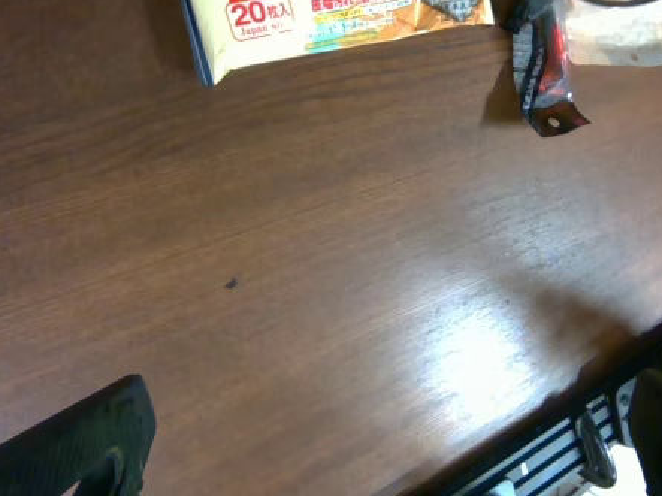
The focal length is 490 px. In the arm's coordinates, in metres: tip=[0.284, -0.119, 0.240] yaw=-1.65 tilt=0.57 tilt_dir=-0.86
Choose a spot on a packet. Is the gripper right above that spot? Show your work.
Packet: pixel (275, 9)
Going straight down, the gripper lands at: (235, 255)
Gap right in the picture ~ 0.020 m
Gap up in the picture ~ 0.153 m
Picture right, in the arm's axes = (cos(yaw), sin(yaw)) = (cos(-1.65), sin(-1.65)) = (-0.079, -0.997)
Picture up, in the arm's axes = (-sin(yaw), cos(yaw)) = (0.997, -0.079)
Move = gap right * picture right + gap up * picture up = 0.020 * (-0.079, -0.997) + 0.153 * (0.997, -0.079) = (0.151, -0.032) m
Target = tip + move = (0.284, -0.119) + (0.151, -0.032) = (0.435, -0.151) m
Distance to move = sqrt(0.151**2 + (-0.032)**2) = 0.154 m
Lined up (within 0.02 m)? 0.154 >= 0.02, so no
